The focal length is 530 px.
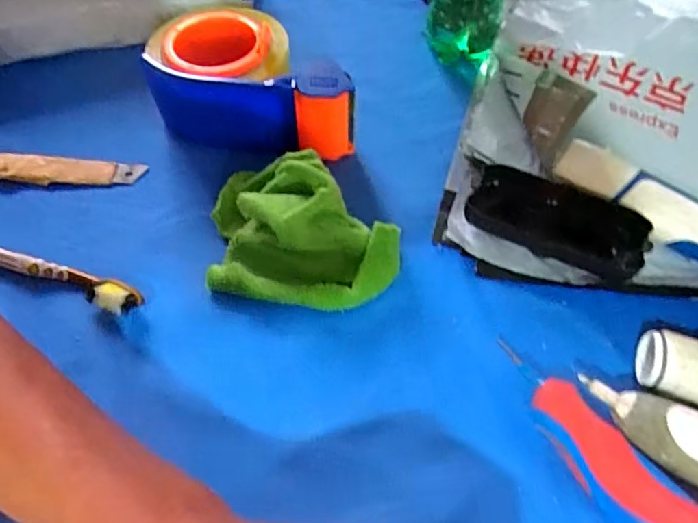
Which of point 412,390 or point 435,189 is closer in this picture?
point 412,390

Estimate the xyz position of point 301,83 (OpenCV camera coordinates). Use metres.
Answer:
(-0.032, -0.119, 0.351)

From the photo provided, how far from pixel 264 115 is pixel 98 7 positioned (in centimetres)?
18.6

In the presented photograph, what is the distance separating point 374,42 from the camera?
0.472m

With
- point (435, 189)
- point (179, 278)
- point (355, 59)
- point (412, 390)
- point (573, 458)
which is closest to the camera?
point (573, 458)

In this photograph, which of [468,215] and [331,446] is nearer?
[331,446]

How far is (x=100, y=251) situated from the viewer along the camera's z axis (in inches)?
13.28

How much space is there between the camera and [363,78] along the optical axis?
17.55 inches

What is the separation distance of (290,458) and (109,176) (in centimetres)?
24.1

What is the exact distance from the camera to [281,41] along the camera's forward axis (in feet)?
1.268

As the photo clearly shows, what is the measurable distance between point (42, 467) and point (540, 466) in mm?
236

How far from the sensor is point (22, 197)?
36.8 cm

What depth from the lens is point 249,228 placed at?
0.334 m

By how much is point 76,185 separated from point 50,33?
15.2cm

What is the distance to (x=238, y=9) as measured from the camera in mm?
409

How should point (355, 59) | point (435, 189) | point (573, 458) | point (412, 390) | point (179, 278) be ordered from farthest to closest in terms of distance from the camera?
point (355, 59) → point (435, 189) → point (179, 278) → point (412, 390) → point (573, 458)

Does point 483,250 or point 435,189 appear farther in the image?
point 435,189

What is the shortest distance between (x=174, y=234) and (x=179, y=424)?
0.128 m

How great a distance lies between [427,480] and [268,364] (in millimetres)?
108

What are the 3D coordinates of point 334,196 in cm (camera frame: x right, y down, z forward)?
(-0.9, -3.9, 31.7)

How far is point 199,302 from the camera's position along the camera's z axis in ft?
1.079

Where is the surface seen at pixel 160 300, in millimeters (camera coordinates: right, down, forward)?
(-117, 25, 327)

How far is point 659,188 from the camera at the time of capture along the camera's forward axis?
33.6 cm
